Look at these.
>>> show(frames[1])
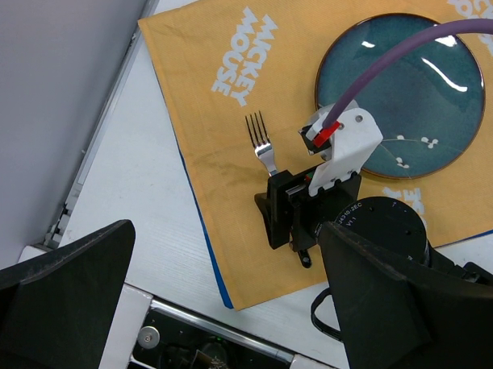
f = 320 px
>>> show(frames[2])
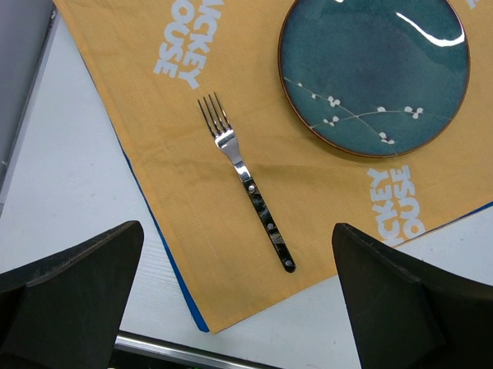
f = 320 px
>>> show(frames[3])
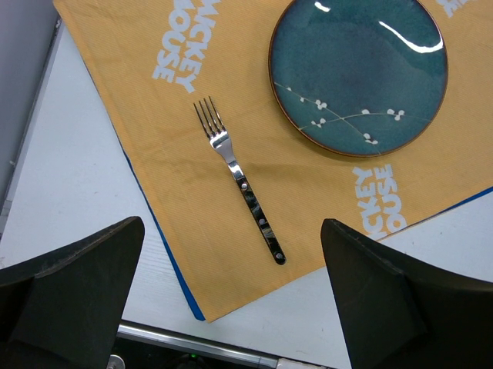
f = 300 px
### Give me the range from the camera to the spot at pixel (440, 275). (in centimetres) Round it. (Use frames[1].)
8 centimetres

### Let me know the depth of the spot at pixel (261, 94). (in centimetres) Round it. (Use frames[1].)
43 centimetres

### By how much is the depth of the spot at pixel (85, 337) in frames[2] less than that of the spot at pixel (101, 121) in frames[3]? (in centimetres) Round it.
25 centimetres

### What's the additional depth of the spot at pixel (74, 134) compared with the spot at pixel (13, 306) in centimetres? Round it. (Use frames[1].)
37 centimetres

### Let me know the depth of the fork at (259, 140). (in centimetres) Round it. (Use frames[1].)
42 centimetres

